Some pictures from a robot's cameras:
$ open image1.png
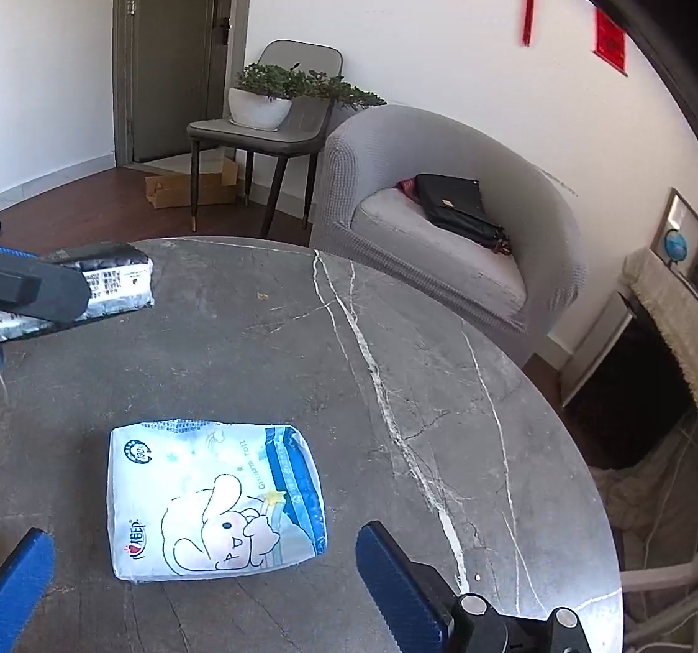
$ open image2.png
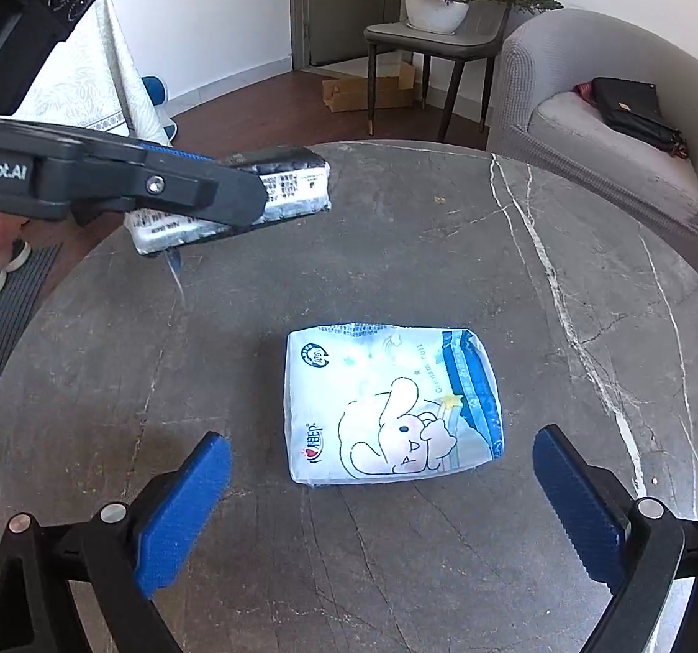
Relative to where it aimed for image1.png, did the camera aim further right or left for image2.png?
left
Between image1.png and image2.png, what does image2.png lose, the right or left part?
right
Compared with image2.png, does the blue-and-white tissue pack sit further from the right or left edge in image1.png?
right
